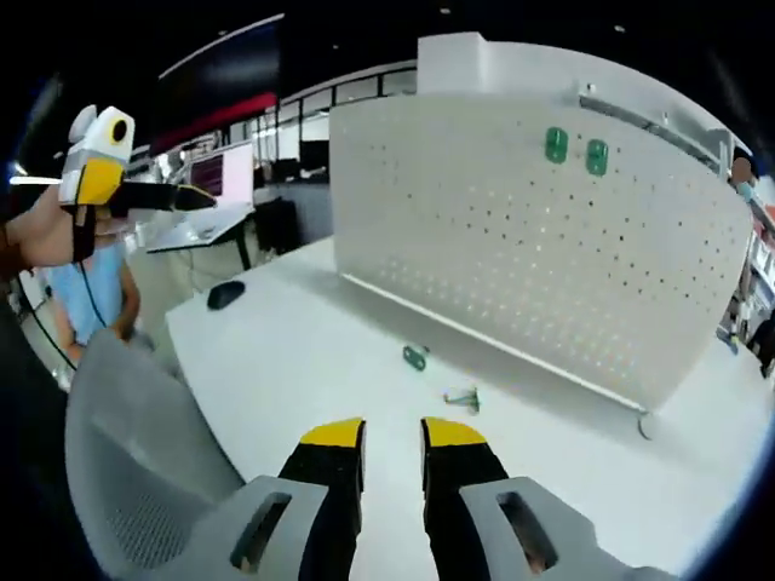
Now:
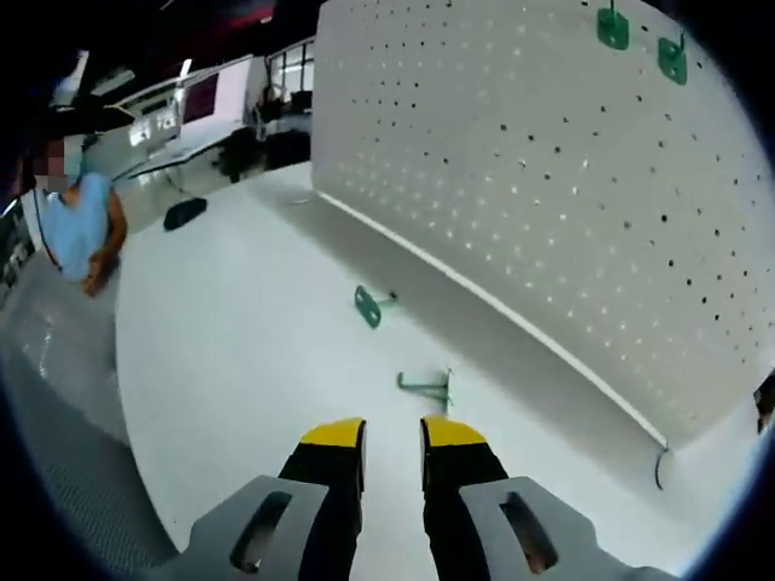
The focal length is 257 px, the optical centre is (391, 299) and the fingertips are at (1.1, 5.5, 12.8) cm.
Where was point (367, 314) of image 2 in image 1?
[414, 363]
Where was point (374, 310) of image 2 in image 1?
[420, 360]
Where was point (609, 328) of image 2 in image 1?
[585, 348]
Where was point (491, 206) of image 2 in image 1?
[482, 281]
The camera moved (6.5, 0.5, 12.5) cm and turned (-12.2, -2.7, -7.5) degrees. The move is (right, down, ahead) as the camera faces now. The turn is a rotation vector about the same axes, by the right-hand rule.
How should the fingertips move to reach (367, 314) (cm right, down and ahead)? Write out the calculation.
Match in image 1: (414, 363)
Lens distortion: small
Without the rotation = (414, 363) rotated by (12.2, 2.7, 7.5) degrees = (421, 310)
Parallax in x = 421 - 367 = 54 px
Pixels from centre = 421 - 391 = 30 px
Depth = (focal length · move right - pixels from centre · move ahead) / parallax = (257 · 6.5 - 30 · 12.5) / 54 = (1670.5 - 375) / 54 = 1295.5 / 54 = 24.0 cm
Right of the camera = (x - centre x) · depth / focal length = (367 - 391) · 24.0 / 257 = -2.2 cm
Down from the camera = (y - centre y) · depth / focal length = (314 - 299) · 24.0 / 257 = 1.4 cm
From the fingertips = (right, down, depth) - fingertips = (-2.2, 1.4, 24.0) - (1.1, 5.5, 12.8) = (-3.3, -4.1, 11.2) cm
Between the fingers? no
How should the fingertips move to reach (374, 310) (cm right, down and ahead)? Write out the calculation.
Match in image 1: (420, 360)
Lens distortion: small
Without the rotation = (420, 360) rotated by (12.2, 2.7, 7.5) degrees = (427, 308)
Parallax in x = 427 - 374 = 53 px
Pixels from centre = 427 - 391 = 36 px
Depth = (focal length · move right - pixels from centre · move ahead) / parallax = (257 · 6.5 - 36 · 12.5) / 53 = (1670.5 - 450) / 53 = 1220.5 / 53 = 23.0 cm
Right of the camera = (x - centre x) · depth / focal length = (374 - 391) · 23.0 / 257 = -1.5 cm
Down from the camera = (y - centre y) · depth / focal length = (310 - 299) · 23.0 / 257 = 1.0 cm
From the fingertips = (right, down, depth) - fingertips = (-1.5, 1.0, 23.0) - (1.1, 5.5, 12.8) = (-2.6, -4.5, 10.2) cm
Between the fingers? no
